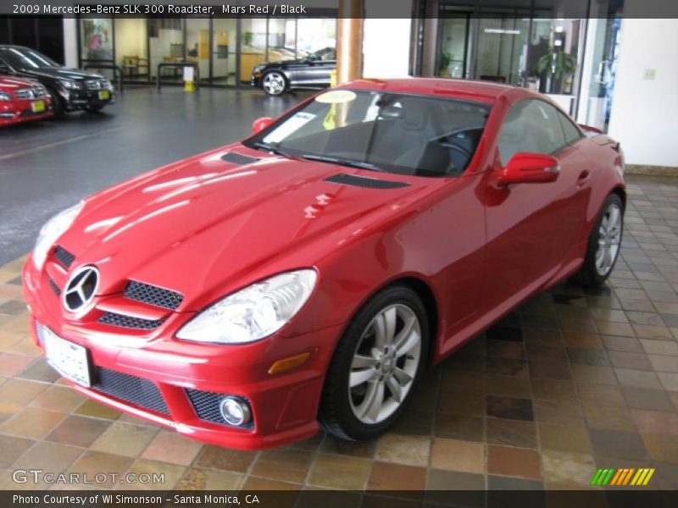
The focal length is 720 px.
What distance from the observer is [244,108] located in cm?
1670

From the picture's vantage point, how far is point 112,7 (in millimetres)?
23609

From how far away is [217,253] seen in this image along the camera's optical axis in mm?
2676

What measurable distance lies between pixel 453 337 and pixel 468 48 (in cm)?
1075

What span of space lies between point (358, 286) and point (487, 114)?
1497mm

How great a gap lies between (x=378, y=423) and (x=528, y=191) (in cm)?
149

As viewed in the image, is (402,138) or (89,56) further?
(89,56)

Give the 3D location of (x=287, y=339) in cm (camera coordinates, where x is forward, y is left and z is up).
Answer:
(243, 17, -29)

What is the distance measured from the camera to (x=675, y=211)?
296 inches

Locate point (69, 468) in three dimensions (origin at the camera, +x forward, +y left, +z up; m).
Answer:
(2.71, 1.02, -0.82)

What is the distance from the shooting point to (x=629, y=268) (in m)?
5.40

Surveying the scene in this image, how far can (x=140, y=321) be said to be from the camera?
99.8 inches

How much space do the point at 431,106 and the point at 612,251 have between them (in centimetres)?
193

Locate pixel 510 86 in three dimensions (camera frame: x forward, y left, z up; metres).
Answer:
(4.12, -0.99, 0.97)

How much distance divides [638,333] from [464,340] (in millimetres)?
1436

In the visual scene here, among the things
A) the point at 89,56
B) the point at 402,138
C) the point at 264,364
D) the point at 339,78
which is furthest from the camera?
the point at 89,56

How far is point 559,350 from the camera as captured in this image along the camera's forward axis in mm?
3904

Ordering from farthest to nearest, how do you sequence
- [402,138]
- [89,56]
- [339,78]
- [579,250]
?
[89,56]
[339,78]
[579,250]
[402,138]

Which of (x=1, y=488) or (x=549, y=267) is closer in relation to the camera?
(x=1, y=488)

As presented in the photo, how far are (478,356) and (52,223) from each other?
7.32ft

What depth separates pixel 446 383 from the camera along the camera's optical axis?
11.4ft

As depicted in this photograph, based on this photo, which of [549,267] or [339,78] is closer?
[549,267]

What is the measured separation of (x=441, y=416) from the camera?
316cm
